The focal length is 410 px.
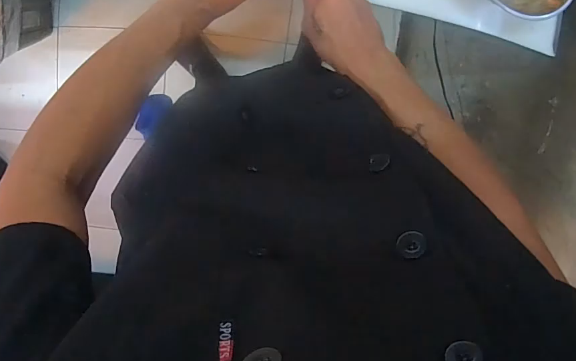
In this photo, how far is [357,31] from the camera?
0.433 meters

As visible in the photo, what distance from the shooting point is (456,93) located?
1027 millimetres

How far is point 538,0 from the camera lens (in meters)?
0.551

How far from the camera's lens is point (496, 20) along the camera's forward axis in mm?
566

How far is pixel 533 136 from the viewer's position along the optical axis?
74.6 cm

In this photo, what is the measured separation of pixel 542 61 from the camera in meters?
0.712

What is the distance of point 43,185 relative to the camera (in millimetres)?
268

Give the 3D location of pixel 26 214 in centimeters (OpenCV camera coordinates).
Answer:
(-19.1, 2.6, 25.8)

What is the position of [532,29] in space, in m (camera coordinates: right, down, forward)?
(0.422, -0.247, 0.573)

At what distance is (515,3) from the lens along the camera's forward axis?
0.555 meters

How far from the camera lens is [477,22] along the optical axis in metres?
0.564
